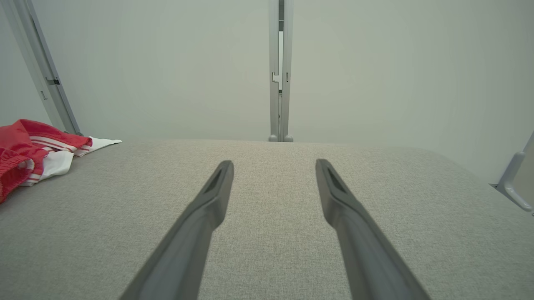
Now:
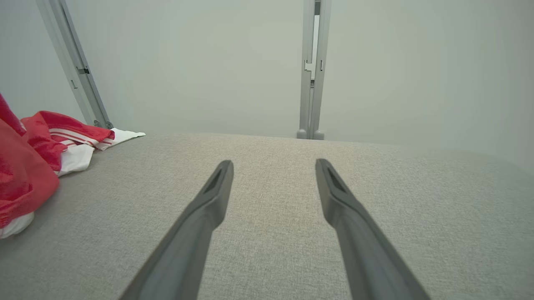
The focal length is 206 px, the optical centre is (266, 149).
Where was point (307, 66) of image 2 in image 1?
[275, 77]
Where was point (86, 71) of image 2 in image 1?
[56, 82]
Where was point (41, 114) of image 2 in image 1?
[21, 122]
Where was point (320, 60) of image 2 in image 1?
[286, 72]
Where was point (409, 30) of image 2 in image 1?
[358, 47]
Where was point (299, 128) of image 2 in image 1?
[270, 133]
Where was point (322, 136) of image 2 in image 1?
[291, 141]
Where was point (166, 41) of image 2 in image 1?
[140, 53]
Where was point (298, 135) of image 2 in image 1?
[269, 140]
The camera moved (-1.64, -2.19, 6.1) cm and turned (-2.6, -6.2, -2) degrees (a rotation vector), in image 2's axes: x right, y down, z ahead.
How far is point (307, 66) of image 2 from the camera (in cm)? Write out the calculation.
In image 1: (275, 77)
Lens distortion: small
Corrected for the turn = (275, 77) rotated by (2.6, 6.2, 2) degrees = (301, 66)
Shift in x = 301 − 307 = -6 px, too small to triangulate
Estimated depth ≈ 72.8 cm
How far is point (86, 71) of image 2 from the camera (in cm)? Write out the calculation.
In image 1: (56, 82)
Lens distortion: too large to triangulate
Estimated depth ≈ 91.2 cm
